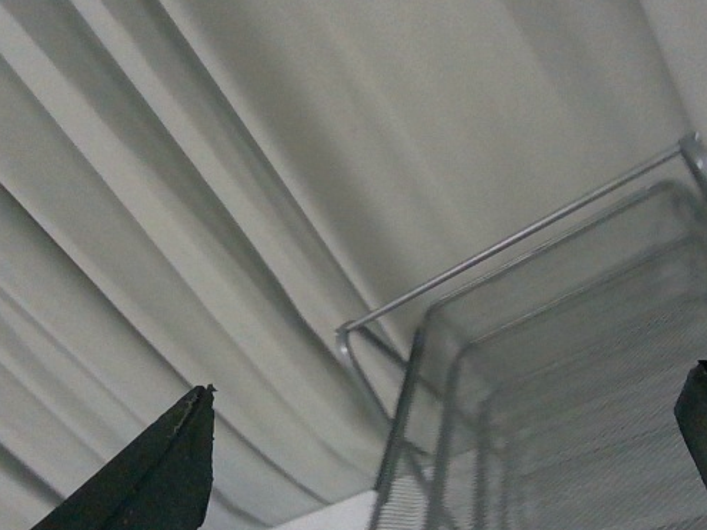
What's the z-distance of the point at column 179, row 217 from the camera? 57.0 centimetres
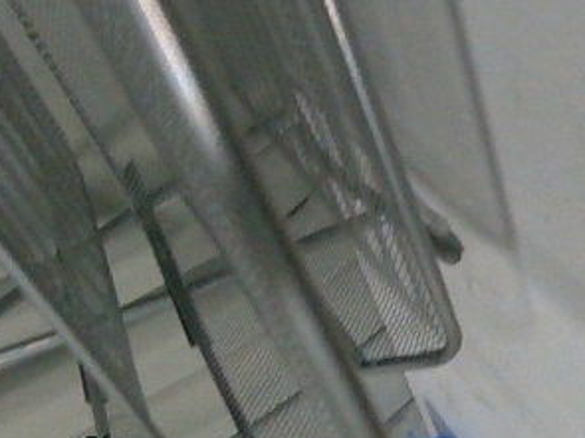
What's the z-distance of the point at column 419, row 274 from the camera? 28.0 centimetres
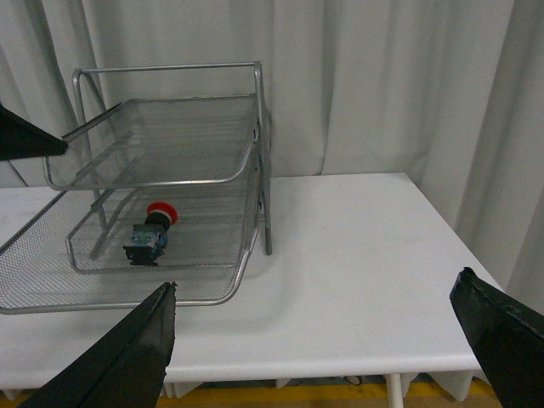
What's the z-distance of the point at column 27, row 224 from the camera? 37.3 centimetres
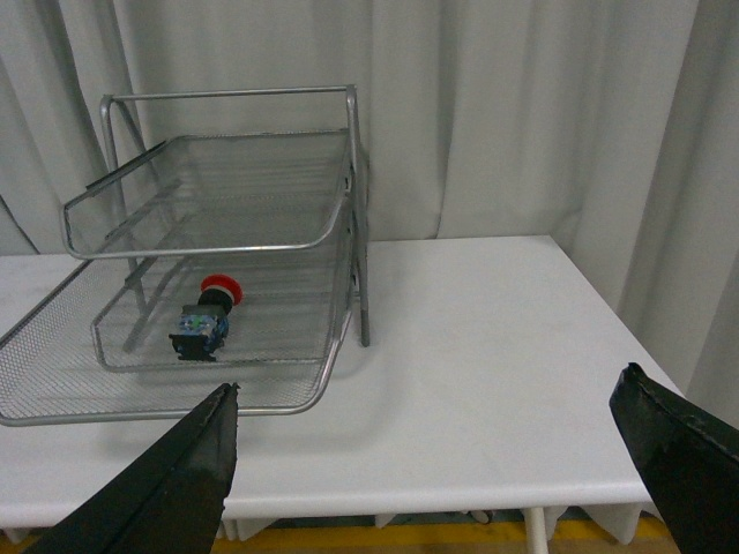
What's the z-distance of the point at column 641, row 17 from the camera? 55.8 centimetres
